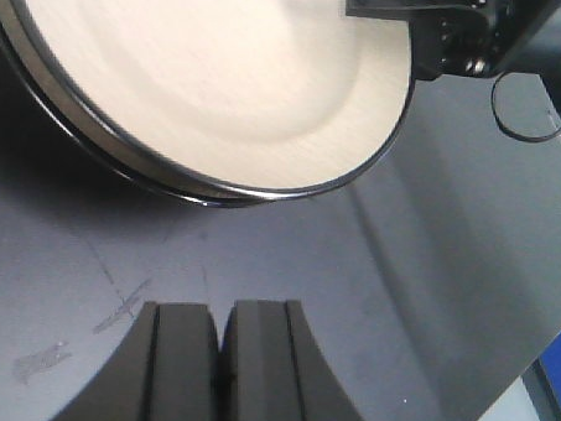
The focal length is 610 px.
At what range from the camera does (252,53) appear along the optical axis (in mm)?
330

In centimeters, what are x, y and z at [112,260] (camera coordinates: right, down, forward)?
(-8.4, 2.5, 30.3)

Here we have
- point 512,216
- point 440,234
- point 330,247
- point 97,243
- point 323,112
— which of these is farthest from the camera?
point 512,216

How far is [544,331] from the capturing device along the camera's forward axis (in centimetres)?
53.3

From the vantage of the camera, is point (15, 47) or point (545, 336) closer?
point (15, 47)

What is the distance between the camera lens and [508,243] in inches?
21.34

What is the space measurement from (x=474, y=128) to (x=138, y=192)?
35.5 cm

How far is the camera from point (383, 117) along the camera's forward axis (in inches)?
13.10

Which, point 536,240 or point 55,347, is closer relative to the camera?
point 55,347

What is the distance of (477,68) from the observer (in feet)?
1.156

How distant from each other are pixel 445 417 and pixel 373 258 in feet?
0.372

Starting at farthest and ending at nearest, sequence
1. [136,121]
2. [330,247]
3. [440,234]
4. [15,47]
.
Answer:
[440,234] > [330,247] > [136,121] > [15,47]

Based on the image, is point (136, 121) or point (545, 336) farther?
point (545, 336)

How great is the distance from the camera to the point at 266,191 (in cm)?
27.7

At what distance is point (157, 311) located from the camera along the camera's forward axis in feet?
0.364

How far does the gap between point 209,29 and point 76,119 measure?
0.366 feet

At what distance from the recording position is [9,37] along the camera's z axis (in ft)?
0.755

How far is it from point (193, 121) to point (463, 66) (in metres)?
0.162

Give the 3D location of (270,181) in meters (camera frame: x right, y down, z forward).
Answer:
(-0.005, -0.014, 0.290)

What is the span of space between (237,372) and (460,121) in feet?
1.639

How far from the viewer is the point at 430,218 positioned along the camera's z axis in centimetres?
48.3

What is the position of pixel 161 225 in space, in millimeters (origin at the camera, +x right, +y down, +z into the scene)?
(-64, 8, 327)

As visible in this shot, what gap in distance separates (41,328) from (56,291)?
0.018m
